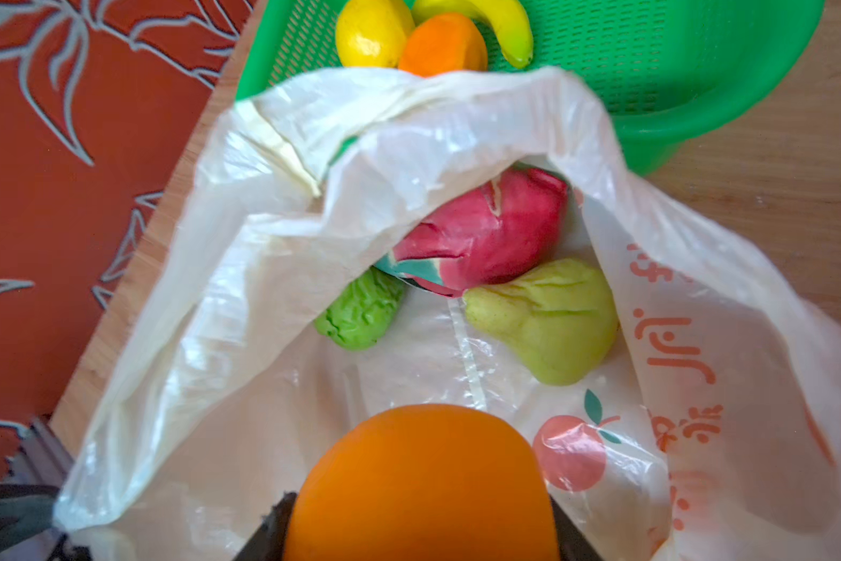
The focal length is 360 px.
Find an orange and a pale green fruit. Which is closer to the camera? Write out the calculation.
Orange: at (423, 533), depth ≈ 7.0 cm
Pale green fruit: at (551, 312), depth ≈ 19.6 cm
Comparison: 7.0 < 19.6
Answer: orange
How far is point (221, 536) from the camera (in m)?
0.190
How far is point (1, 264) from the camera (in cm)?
43.2
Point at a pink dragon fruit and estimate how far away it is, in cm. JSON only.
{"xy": [487, 237], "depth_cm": 21.1}
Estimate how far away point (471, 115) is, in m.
0.103
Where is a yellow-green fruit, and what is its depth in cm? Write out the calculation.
Position in the image: (376, 23)
Endpoints: (336, 30), (412, 30)
Size in the image = 412 − 336 = 76 px
Real size ≈ 6.9 cm
Depth = focal length × real size / size in the image = 360 × 6.9 / 76 = 32.7 cm
